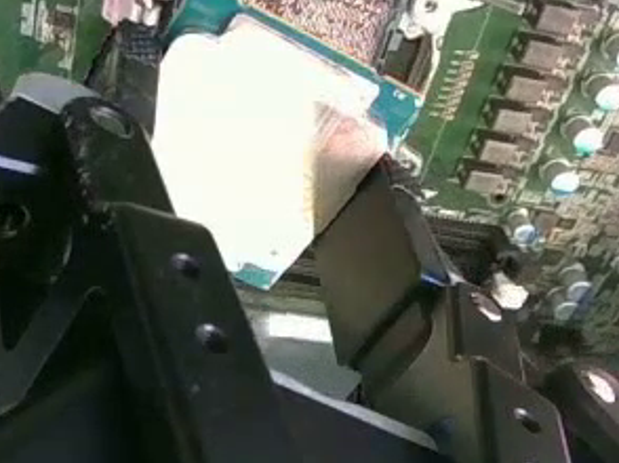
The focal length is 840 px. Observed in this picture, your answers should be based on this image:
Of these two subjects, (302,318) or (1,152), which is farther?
(302,318)

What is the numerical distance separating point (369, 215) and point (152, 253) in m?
0.067

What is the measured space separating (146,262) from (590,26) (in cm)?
18.5

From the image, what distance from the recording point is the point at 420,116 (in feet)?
0.797

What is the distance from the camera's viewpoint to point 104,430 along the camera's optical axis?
0.071m

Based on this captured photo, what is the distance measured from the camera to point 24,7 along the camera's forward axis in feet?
0.687

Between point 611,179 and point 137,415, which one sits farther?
point 611,179

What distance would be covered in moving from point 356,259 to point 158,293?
0.068 m

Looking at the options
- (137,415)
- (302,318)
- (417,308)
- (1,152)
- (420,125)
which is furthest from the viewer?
(302,318)

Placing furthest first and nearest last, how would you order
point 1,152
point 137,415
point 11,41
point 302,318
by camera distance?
point 302,318 > point 11,41 > point 1,152 > point 137,415

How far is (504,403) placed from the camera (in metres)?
0.098

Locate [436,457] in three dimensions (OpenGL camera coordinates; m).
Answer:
(0.013, -0.024, -0.094)

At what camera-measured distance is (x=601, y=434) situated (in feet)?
0.365

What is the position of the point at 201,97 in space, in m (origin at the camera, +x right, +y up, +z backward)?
(-0.018, 0.022, -0.136)

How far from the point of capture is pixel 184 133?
0.140 meters

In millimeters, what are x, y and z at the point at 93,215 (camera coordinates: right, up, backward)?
(-24, 2, -91)

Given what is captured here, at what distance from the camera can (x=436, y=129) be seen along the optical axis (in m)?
0.246

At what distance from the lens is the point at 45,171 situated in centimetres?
10.2

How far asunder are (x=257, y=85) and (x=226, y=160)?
0.051ft

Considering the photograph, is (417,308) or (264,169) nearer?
(417,308)

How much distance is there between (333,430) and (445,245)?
0.617 ft

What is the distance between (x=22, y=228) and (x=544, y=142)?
18.3 cm

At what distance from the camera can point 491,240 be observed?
0.872 ft
